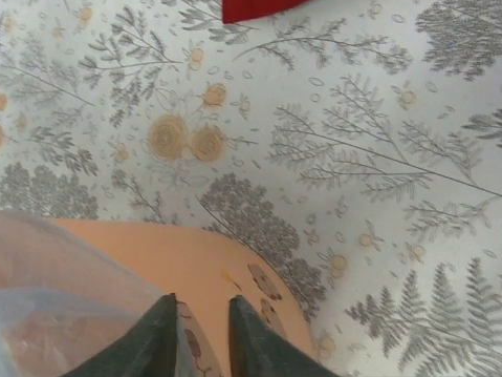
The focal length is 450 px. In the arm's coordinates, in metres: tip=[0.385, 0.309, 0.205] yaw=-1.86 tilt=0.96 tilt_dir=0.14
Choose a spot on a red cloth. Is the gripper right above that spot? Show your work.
Red cloth: pixel (235, 13)
Going straight down, the gripper lands at: (348, 266)
Gap right in the picture: about -0.083 m
Gap up in the picture: about 0.191 m
Picture right, in the arm's axes = (cos(yaw), sin(yaw)) = (cos(-1.86), sin(-1.86)) = (-0.285, -0.958)
Picture up, in the arm's axes = (-sin(yaw), cos(yaw)) = (0.958, -0.285)
Move = gap right * picture right + gap up * picture up = -0.083 * (-0.285, -0.958) + 0.191 * (0.958, -0.285) = (0.207, 0.025) m
Goal = tip + move = (0.385, 0.309) + (0.207, 0.025) = (0.592, 0.334) m
Distance to move = sqrt(0.207^2 + 0.025^2) = 0.209 m
Lined up (within 0.02 m)? 0.209 >= 0.02, so no
